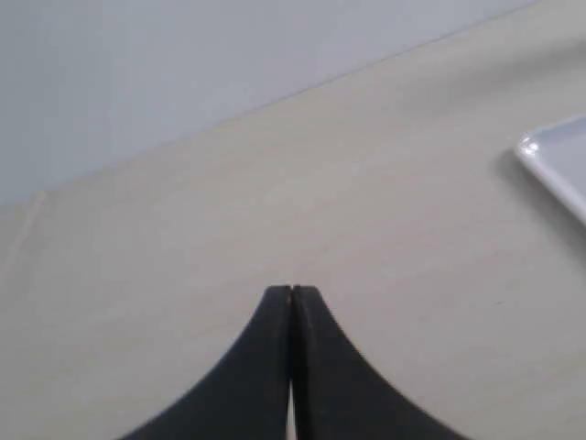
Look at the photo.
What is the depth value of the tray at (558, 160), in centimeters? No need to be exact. 36cm
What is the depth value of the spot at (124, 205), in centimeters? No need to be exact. 56cm
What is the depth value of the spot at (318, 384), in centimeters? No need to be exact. 7cm
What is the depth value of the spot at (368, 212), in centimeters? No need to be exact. 39cm
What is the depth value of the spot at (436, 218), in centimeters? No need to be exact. 36cm
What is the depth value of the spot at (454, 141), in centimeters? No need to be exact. 42cm
